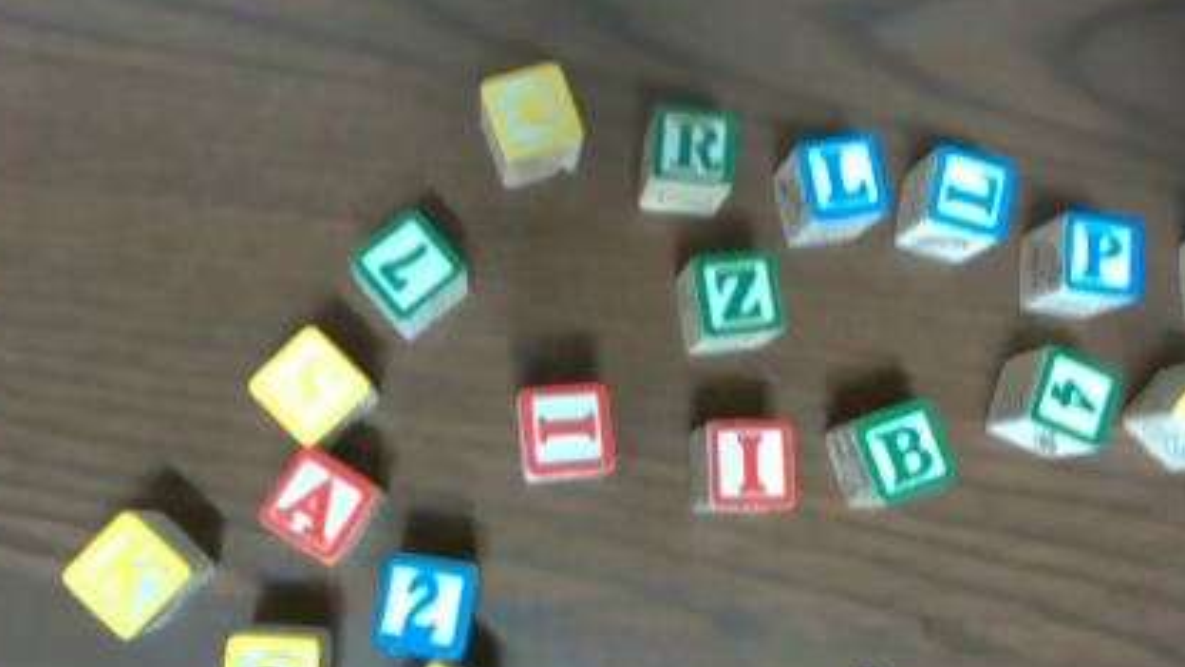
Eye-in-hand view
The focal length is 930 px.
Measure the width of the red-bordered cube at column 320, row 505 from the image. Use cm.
3.1 cm

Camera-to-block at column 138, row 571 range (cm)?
29.7 cm

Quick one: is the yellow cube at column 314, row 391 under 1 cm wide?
No

